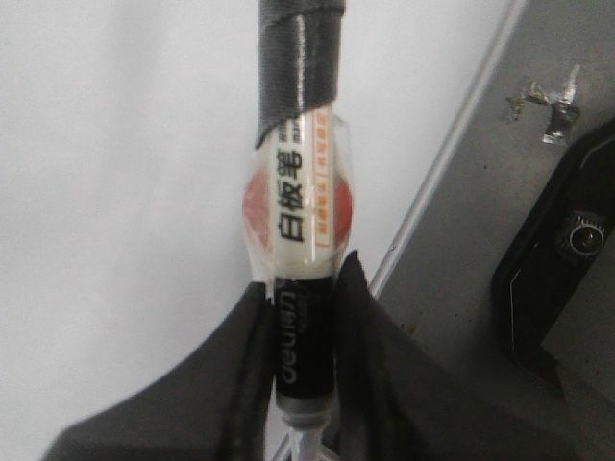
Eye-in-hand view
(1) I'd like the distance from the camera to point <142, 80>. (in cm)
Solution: Approx. 20.6 centimetres.
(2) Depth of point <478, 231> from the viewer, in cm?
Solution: Approx. 100.3 centimetres.
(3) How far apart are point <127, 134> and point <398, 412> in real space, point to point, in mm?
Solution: Approx. 181 millimetres.
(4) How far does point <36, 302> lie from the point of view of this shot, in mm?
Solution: Approx. 221 millimetres.
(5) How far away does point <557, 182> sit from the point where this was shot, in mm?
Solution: Approx. 916 millimetres.
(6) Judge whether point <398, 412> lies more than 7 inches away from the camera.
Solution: No.
